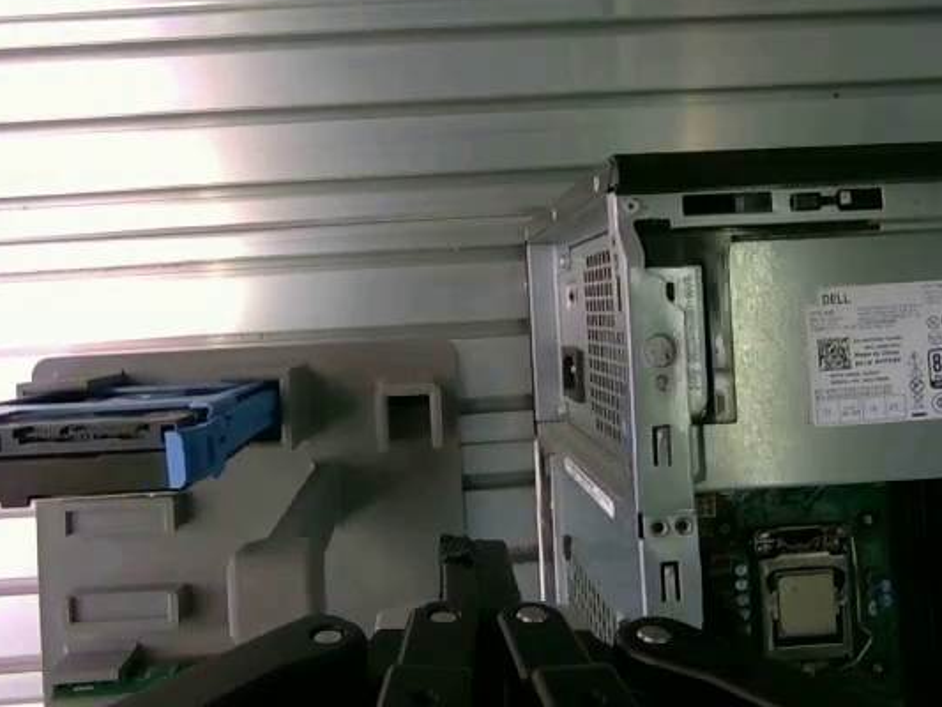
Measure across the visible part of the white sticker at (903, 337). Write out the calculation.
True size ≈ 4.1 cm
Edges: (900, 285), (909, 419)
Apparent size = √((909 − 900)² + (419 − 285)²) = 134 px
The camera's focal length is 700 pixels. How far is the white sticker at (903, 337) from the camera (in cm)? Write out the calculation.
Distance from the camera = focal length × true size / apparent size = 700 × 4.1 / 134 = 21.4 cm
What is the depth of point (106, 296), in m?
0.36
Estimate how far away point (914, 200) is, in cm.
20.5
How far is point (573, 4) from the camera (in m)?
0.38
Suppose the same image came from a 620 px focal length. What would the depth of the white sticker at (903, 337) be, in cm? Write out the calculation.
Distance from the camera = focal length × true size / apparent size = 620 × 4.1 / 134 = 19.0 cm
